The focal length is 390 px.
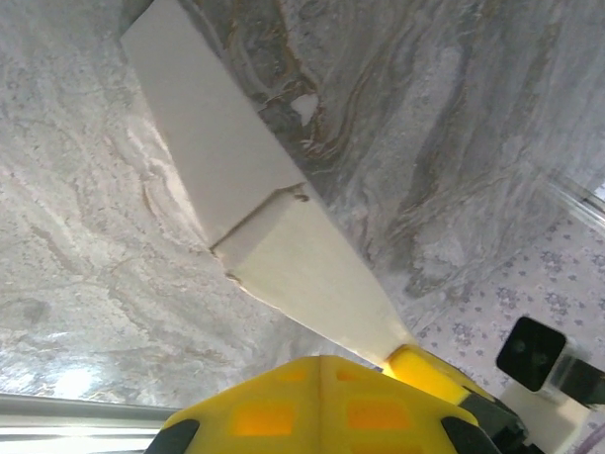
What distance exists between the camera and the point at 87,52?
0.168 meters

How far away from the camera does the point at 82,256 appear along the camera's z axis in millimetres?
236

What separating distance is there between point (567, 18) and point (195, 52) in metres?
0.335

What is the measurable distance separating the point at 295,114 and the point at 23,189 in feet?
0.501

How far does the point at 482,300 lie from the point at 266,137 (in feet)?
2.585

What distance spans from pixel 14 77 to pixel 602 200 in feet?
3.012

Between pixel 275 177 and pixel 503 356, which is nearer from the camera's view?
pixel 275 177

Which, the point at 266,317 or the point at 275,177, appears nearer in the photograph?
the point at 275,177

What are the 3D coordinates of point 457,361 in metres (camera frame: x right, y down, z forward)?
(0.306, 0.266, 0.753)

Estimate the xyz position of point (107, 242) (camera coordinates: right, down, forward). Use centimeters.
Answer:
(-11.9, 1.0, 23.8)

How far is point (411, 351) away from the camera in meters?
0.213

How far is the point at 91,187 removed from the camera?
0.688 ft

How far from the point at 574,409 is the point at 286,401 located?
241 millimetres

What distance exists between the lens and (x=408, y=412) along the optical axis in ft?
0.211

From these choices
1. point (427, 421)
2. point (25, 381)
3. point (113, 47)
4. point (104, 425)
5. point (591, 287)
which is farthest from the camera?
point (591, 287)

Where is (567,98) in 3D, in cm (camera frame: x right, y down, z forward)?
(28.9, -14.0, 41.3)

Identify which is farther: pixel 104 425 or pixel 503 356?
pixel 104 425

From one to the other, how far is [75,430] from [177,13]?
1.253 ft

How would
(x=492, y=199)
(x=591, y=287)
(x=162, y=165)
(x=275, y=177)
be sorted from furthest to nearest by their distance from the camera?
1. (x=591, y=287)
2. (x=492, y=199)
3. (x=162, y=165)
4. (x=275, y=177)

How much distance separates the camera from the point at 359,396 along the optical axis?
0.070 metres

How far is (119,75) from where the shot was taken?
0.180 meters

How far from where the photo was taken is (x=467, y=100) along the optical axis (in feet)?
1.067

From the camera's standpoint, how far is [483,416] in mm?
201
